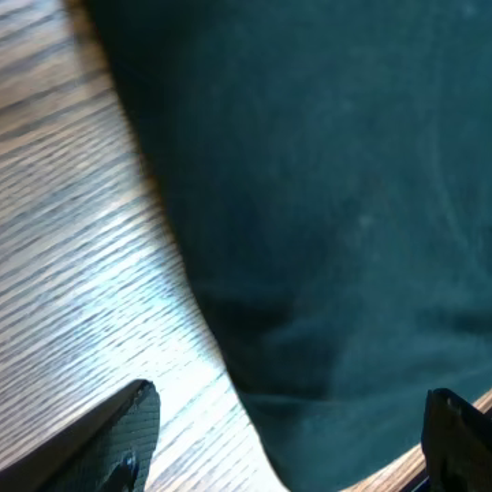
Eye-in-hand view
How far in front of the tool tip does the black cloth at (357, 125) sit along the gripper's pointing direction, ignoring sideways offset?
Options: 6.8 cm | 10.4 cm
10.4 cm
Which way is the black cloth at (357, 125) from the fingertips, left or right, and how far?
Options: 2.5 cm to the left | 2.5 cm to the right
2.5 cm to the right
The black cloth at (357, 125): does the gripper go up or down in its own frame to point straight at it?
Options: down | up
up
